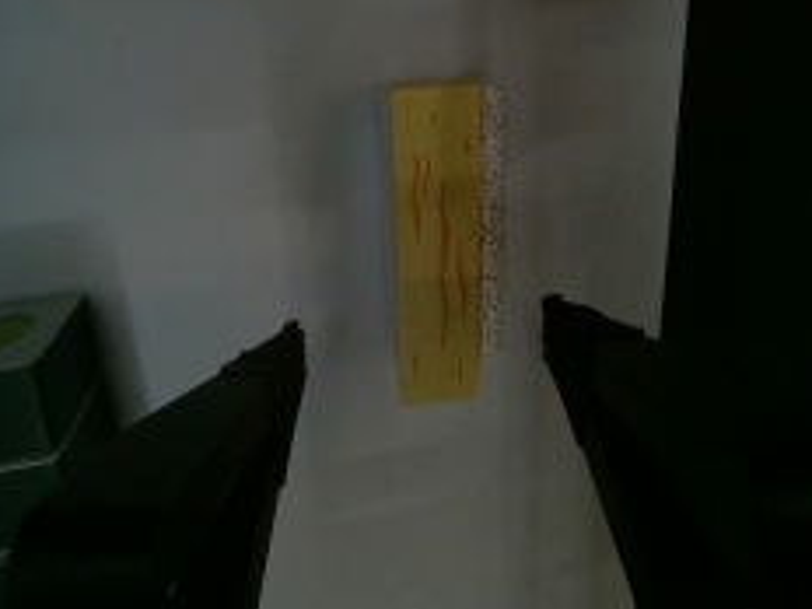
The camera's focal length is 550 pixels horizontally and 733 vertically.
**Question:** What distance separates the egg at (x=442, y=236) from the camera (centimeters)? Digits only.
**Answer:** 16.4

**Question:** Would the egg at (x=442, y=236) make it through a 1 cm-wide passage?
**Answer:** Nope.

